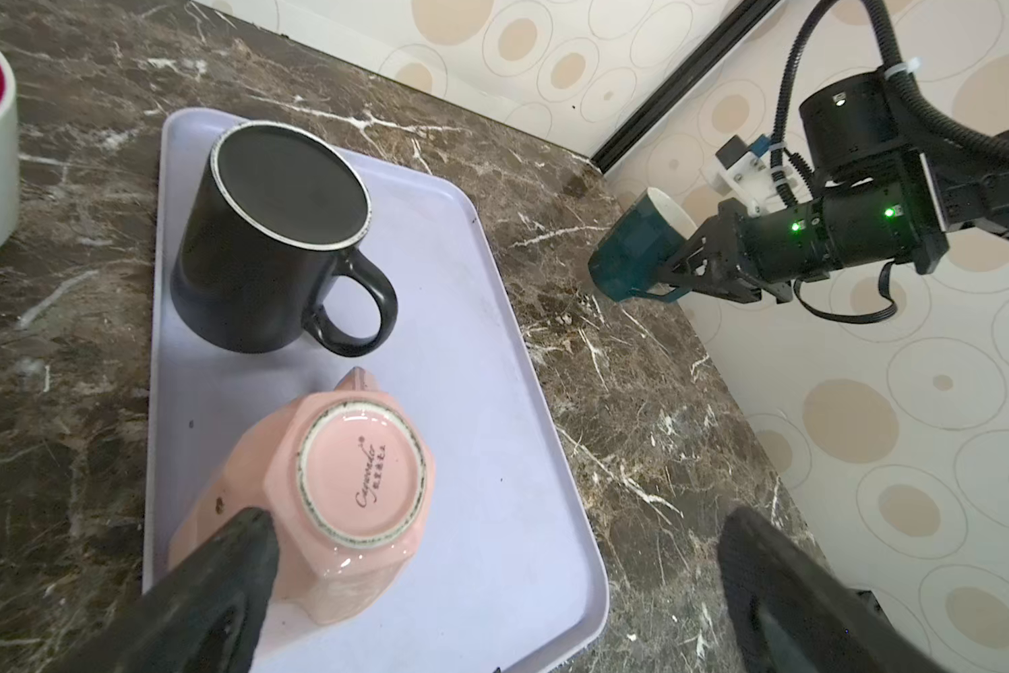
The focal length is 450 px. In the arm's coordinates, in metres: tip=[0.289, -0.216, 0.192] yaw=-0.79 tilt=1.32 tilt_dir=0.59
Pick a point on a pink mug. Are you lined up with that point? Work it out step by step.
Pink mug: at (338, 502)
Going straight down, the gripper lands at: (322, 625)
Gap right in the picture ≈ -0.011 m, after correcting for the viewing angle (in raw pixels, the point is right of the landing spot)
Gap up in the picture ≈ 0.027 m
Picture right, in the arm's axes = (cos(yaw), sin(yaw)) = (cos(-0.79), sin(-0.79)) = (0.704, -0.710)
Picture up, in the arm's axes = (-sin(yaw), cos(yaw)) = (0.710, 0.704)
Move = gap right × picture right + gap up × picture up = -0.011 × (0.704, -0.710) + 0.027 × (0.710, 0.704) = (0.011, 0.027) m
Target = tip + move = (0.289, -0.216) + (0.011, 0.027) = (0.300, -0.189) m
Distance to move = √(0.011² + 0.027²) = 0.029 m
Lined up (within 0.02 m)? 0.029 ≥ 0.02, so no
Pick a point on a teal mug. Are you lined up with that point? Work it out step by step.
Teal mug: at (631, 254)
Going straight down, the gripper lands at: (322, 625)
Gap right in the picture ≈ 0.257 m
Gap up in the picture ≈ 0.338 m
Picture right, in the arm's axes = (cos(yaw), sin(yaw)) = (cos(-0.79), sin(-0.79)) = (0.704, -0.710)
Picture up, in the arm's axes = (-sin(yaw), cos(yaw)) = (0.710, 0.704)
Move = gap right × picture right + gap up × picture up = 0.257 × (0.704, -0.710) + 0.338 × (0.710, 0.704) = (0.421, 0.055) m
Target = tip + move = (0.289, -0.216) + (0.421, 0.055) = (0.710, -0.161) m
Distance to move = √(0.421² + 0.055²) = 0.425 m
Lined up (within 0.02 m)? 0.425 ≥ 0.02, so no
